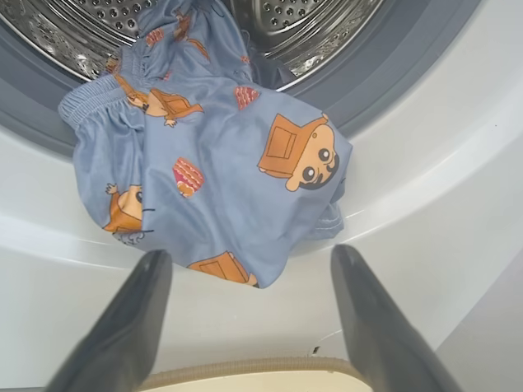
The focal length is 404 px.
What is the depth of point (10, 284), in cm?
27.7
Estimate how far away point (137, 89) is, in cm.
24.3
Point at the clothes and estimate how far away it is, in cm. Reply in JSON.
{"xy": [251, 255], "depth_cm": 22.1}
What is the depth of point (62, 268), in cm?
27.4
